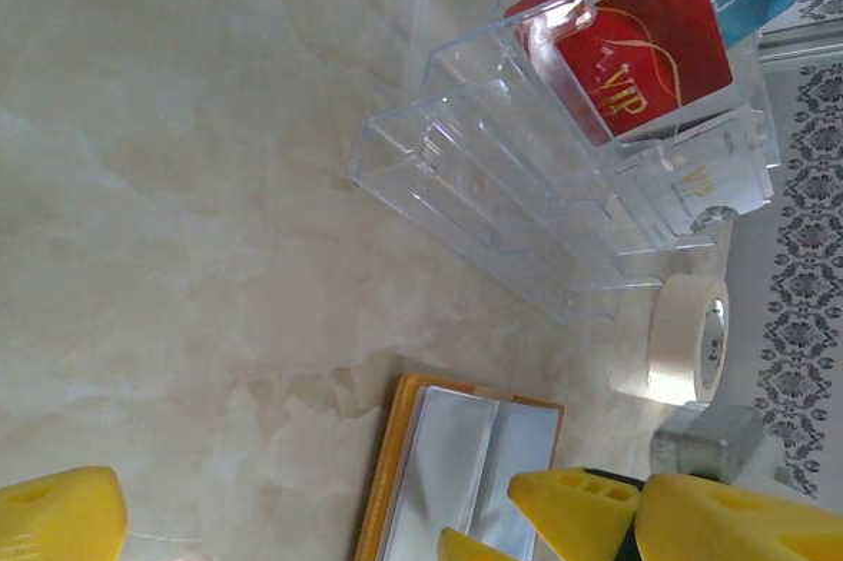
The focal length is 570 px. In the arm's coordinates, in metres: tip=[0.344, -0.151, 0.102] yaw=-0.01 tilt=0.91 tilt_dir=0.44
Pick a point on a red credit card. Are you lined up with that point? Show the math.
Red credit card: pixel (650, 53)
Where the gripper would land if lowered straight down: (133, 399)
Offset right in the image ≈ 0.147 m
Offset up in the image ≈ 0.107 m
Image right, in the arm's axes = (cos(yaw), sin(yaw)) = (cos(-0.01), sin(-0.01)) = (1.000, -0.010)
Image up, in the arm's axes = (-sin(yaw), cos(yaw)) = (0.010, 1.000)
Move = offset right · image right + offset up · image up = 0.147 · (1.000, -0.010) + 0.107 · (0.010, 1.000) = (0.148, 0.106) m
Target = tip + move = (0.344, -0.151) + (0.148, 0.106) = (0.492, -0.045) m
Length of the move = √(0.148² + 0.106²) = 0.182 m
Lined up (within 0.02 m)? 0.182 ≥ 0.02, so no
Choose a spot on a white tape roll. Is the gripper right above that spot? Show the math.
White tape roll: pixel (689, 332)
Where the gripper would land if lowered straight down: (133, 399)
Offset right in the image ≈ 0.434 m
Offset up in the image ≈ -0.032 m, ignoring height (the point only appears above the landing spot because of the viewpoint)
Image right, in the arm's axes = (cos(yaw), sin(yaw)) = (cos(-0.01), sin(-0.01)) = (1.000, -0.010)
Image up, in the arm's axes = (-sin(yaw), cos(yaw)) = (0.010, 1.000)
Move = offset right · image right + offset up · image up = 0.434 · (1.000, -0.010) + (-0.032) · (0.010, 1.000) = (0.434, -0.036) m
Target = tip + move = (0.344, -0.151) + (0.434, -0.036) = (0.778, -0.187) m
Length of the move = √(0.434² + (-0.036)²) = 0.435 m
Lined up (within 0.02 m)? 0.435 ≥ 0.02, so no
